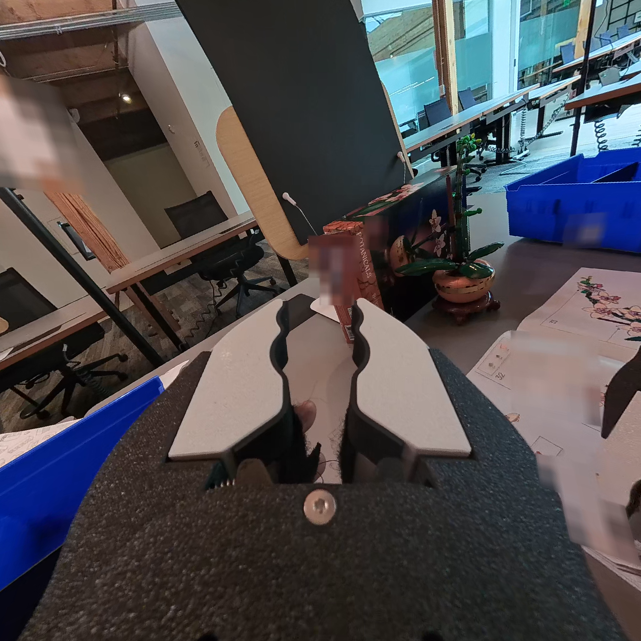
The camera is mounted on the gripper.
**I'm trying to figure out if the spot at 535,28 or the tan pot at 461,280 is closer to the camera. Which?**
The nearer one is the tan pot at 461,280.

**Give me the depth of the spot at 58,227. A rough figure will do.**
437 centimeters from the camera.

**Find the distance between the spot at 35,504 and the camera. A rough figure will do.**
The camera is 32 centimeters from the spot at 35,504.

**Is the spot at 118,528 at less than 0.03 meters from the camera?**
No

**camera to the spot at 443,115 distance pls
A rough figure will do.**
Looks like 352 centimeters.

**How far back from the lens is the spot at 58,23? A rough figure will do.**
Somewhere near 281 centimeters.

